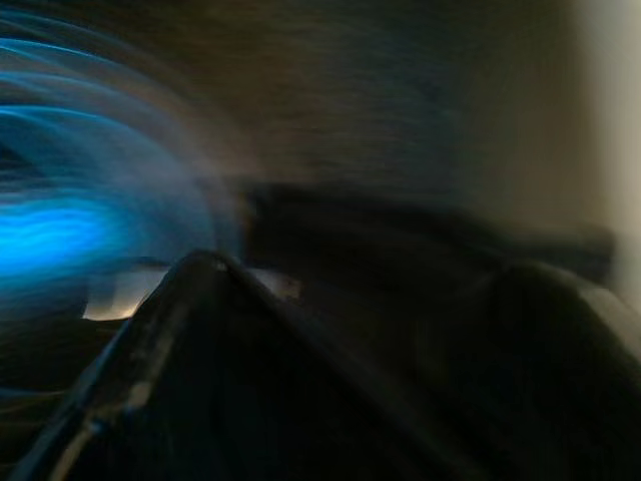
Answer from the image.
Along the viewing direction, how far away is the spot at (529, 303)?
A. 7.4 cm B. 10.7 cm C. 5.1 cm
A
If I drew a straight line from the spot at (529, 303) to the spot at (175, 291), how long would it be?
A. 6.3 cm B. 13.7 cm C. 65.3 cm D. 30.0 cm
A
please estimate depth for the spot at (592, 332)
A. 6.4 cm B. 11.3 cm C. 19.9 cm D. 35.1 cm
A
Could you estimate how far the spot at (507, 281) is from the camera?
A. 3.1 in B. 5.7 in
A
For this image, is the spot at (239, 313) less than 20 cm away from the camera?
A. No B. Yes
B
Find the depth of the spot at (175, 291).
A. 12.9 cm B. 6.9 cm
B
